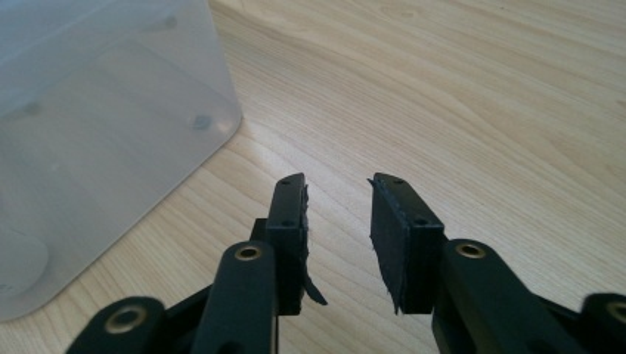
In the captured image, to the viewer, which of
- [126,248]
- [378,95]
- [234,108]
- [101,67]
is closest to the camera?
[101,67]

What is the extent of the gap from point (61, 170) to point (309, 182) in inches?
4.53

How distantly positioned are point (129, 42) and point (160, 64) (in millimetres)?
18

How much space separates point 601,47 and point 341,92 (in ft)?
0.628

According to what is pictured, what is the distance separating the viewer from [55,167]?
12.4 centimetres

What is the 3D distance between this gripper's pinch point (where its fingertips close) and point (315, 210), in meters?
0.066

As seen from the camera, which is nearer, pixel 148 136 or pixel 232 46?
pixel 148 136

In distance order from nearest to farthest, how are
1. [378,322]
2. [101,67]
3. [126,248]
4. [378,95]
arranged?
[101,67], [378,322], [126,248], [378,95]

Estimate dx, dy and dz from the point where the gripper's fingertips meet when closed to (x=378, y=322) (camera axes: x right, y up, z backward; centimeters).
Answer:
(2.1, -6.0, -3.3)

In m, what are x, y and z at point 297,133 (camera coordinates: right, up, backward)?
(-0.010, 0.028, -0.205)

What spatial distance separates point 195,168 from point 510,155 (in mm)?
187

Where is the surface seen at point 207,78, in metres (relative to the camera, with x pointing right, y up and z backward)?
(-0.054, 0.051, -0.165)

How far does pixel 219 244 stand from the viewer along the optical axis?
6.67 inches

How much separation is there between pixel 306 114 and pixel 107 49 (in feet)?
0.396

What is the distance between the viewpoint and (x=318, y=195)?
7.15 inches

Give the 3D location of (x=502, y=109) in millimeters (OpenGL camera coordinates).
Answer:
(123, 43, -206)

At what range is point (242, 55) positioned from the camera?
0.249 m

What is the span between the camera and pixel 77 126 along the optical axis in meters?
0.123

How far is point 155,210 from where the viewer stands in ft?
0.598

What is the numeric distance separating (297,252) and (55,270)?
0.144 meters

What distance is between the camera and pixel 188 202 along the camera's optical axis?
183 millimetres

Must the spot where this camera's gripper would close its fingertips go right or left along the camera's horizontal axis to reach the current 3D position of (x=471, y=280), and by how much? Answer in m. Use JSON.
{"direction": "right", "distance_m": 0.021}

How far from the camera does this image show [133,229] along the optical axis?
177mm

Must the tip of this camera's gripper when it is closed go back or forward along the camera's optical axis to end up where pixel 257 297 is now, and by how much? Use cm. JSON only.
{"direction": "back", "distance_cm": 5.5}

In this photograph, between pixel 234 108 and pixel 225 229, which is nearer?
pixel 225 229

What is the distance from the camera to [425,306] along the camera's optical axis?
77 mm

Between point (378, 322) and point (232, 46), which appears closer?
point (378, 322)
